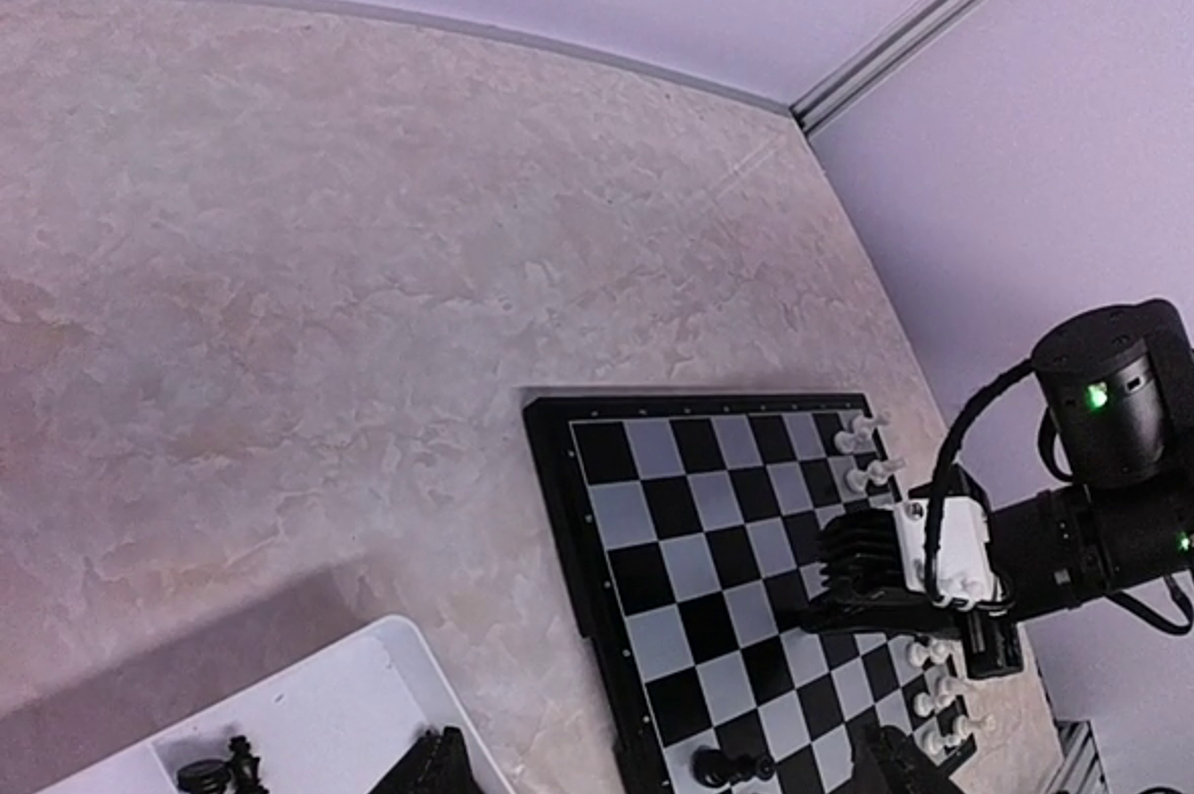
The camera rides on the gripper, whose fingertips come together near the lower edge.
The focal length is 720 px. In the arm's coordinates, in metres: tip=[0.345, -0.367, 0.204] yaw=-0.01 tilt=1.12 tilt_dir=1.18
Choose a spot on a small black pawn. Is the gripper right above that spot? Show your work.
Small black pawn: at (205, 778)
Going straight down, the gripper lands at: (342, 768)
Offset right in the image ≈ -0.051 m
Offset up in the image ≈ -0.013 m
Image right, in the arm's axes = (cos(yaw), sin(yaw)) = (cos(-0.01), sin(-0.01)) = (1.000, -0.010)
Image up, in the arm's axes = (-sin(yaw), cos(yaw)) = (0.010, 1.000)
Move = offset right × image right + offset up × image up = -0.051 × (1.000, -0.010) + (-0.013) × (0.010, 1.000) = (-0.051, -0.012) m
New position = tip + move = (0.345, -0.367) + (-0.051, -0.012) = (0.294, -0.379) m
Distance to move = √((-0.051)² + (-0.012)²) = 0.052 m
Lined up (within 0.02 m)? 0.052 ≥ 0.02, so no
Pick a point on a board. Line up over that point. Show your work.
Board: at (692, 503)
Going straight down, the gripper lands at: (342, 768)
Offset right in the image ≈ 0.158 m
Offset up in the image ≈ 0.144 m
Image right, in the arm's axes = (cos(yaw), sin(yaw)) = (cos(-0.01), sin(-0.01)) = (1.000, -0.010)
Image up, in the arm's axes = (-sin(yaw), cos(yaw)) = (0.010, 1.000)
Move = offset right × image right + offset up × image up = 0.158 × (1.000, -0.010) + 0.144 × (0.010, 1.000) = (0.159, 0.142) m
New position = tip + move = (0.345, -0.367) + (0.159, 0.142) = (0.504, -0.225) m
Distance to move = √(0.159² + 0.142²) = 0.213 m
Lined up to begin with (within 0.02 m)? 0.213 ≥ 0.02, so no
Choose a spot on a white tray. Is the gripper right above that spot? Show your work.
White tray: at (331, 722)
Going straight down, the gripper lands at: (342, 768)
Offset right in the image ≈ -0.005 m
Offset up in the image ≈ 0.017 m
Image right, in the arm's axes = (cos(yaw), sin(yaw)) = (cos(-0.01), sin(-0.01)) = (1.000, -0.010)
Image up, in the arm's axes = (-sin(yaw), cos(yaw)) = (0.010, 1.000)
Move = offset right × image right + offset up × image up = -0.005 × (1.000, -0.010) + 0.017 × (0.010, 1.000) = (-0.005, 0.017) m
New position = tip + move = (0.345, -0.367) + (-0.005, 0.017) = (0.340, -0.350) m
Distance to move = √((-0.005)² + 0.017²) = 0.018 m
Lined up (within 0.02 m)? 0.018 < 0.02, so yes
